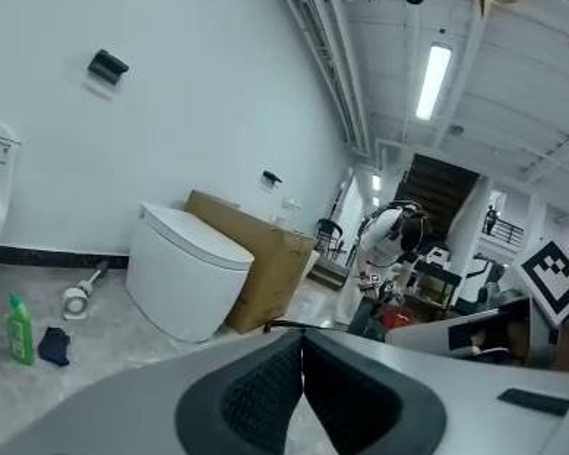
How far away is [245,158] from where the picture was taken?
1935mm

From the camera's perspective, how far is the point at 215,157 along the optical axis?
1.649 metres

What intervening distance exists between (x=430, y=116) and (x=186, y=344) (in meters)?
3.358

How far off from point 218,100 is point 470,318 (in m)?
1.755

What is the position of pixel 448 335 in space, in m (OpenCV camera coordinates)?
(0.130, 0.089, 0.141)

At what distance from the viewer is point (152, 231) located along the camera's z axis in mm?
976

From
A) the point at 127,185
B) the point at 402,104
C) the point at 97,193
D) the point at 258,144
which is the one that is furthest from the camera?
the point at 402,104

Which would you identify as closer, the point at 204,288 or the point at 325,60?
the point at 204,288

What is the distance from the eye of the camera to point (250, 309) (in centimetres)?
118.2

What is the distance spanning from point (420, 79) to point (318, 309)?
284.8 centimetres

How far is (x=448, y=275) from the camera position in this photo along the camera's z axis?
244.1cm

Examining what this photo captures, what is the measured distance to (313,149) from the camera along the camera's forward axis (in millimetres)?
3053

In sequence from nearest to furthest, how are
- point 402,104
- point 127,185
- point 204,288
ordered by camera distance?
point 204,288
point 127,185
point 402,104

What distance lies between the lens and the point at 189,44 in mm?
1056

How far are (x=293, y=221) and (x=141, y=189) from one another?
2.368m

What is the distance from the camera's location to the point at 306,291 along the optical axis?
8.262ft

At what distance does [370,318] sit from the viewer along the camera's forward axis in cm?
121.0

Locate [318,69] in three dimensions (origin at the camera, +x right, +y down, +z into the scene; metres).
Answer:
(0.386, -1.931, 2.308)

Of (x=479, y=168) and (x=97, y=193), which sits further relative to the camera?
(x=479, y=168)

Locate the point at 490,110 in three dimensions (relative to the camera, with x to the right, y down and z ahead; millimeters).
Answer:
(2529, -1448, 1861)

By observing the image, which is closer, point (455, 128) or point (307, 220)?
point (455, 128)

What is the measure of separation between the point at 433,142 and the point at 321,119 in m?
1.880

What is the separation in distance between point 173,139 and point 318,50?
1.886 m
